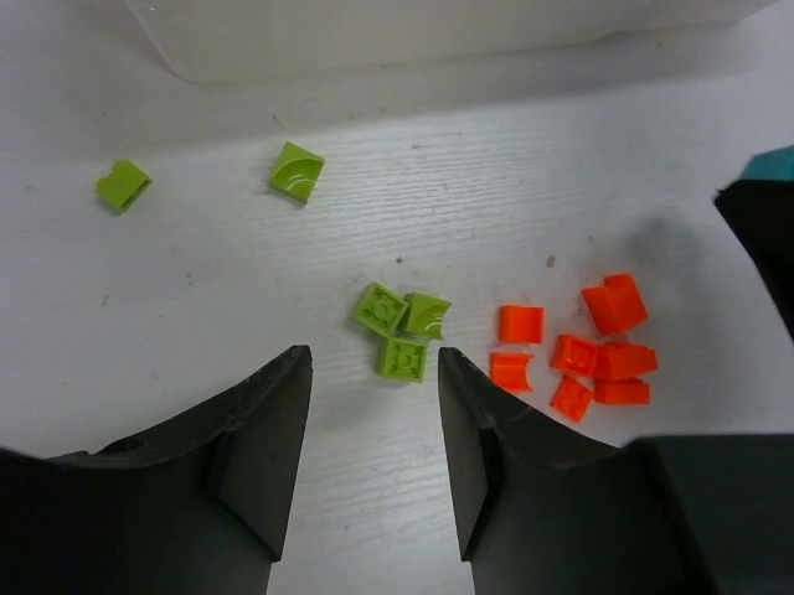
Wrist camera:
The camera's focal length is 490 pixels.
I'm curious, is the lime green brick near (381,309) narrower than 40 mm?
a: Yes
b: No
a: Yes
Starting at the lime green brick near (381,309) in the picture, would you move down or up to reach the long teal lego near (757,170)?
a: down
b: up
b: up
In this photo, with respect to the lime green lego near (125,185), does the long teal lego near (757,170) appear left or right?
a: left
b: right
b: right
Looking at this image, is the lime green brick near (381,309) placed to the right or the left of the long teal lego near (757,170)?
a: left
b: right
a: left
